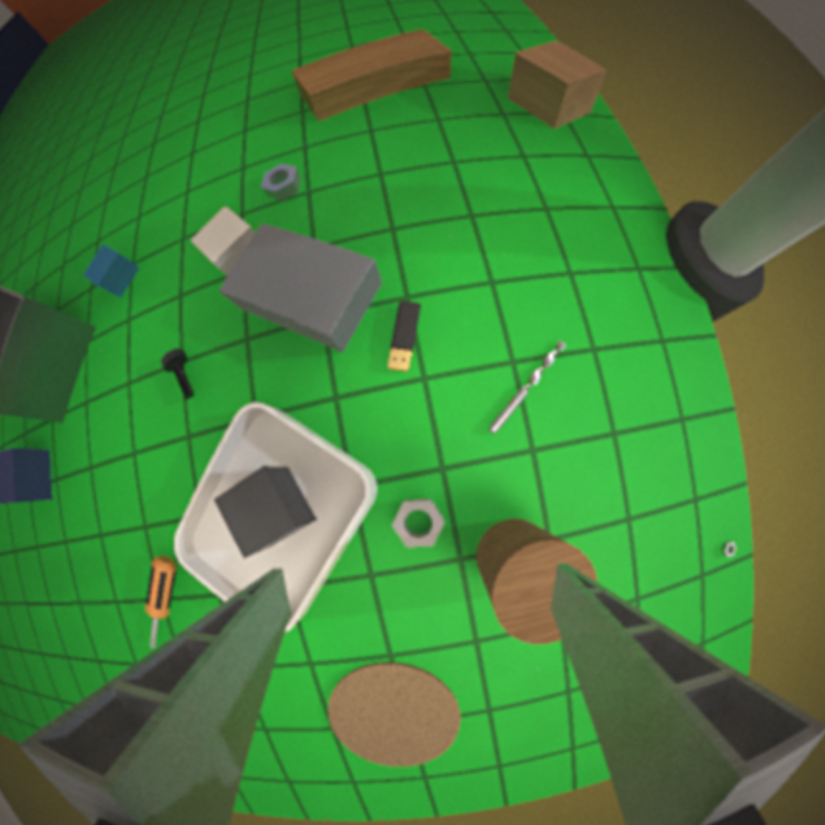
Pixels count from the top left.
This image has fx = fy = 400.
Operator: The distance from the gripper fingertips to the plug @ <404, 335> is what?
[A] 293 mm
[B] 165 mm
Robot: B
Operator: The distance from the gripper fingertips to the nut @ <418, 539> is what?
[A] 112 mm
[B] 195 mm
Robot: A
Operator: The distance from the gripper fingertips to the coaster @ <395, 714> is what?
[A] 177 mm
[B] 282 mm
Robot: A
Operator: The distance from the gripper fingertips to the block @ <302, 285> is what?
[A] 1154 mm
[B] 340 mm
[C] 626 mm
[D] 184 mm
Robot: D
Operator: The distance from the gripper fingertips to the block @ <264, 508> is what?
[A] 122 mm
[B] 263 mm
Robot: A
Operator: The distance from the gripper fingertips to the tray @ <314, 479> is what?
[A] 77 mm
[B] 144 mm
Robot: B
